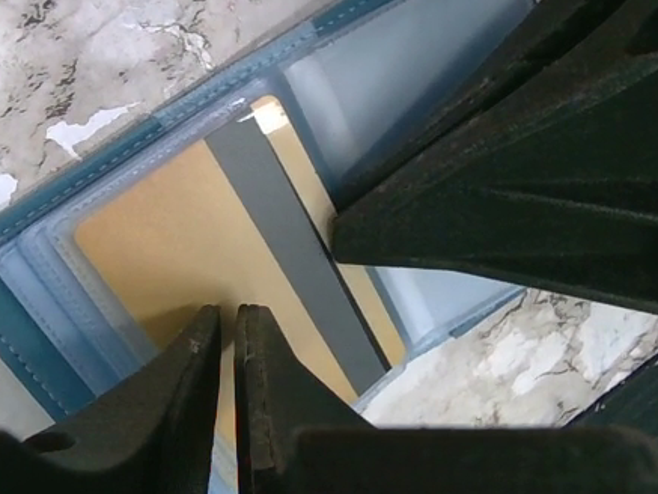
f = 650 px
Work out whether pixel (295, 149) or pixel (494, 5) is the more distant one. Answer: pixel (494, 5)
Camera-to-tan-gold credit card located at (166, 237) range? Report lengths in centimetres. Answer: 14.4
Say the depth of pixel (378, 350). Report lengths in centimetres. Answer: 18.2
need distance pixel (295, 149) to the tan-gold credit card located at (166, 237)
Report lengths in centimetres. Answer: 3.7
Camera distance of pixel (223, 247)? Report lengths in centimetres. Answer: 15.0
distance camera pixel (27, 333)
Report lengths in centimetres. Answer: 13.9
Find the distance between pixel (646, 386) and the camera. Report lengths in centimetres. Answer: 27.9
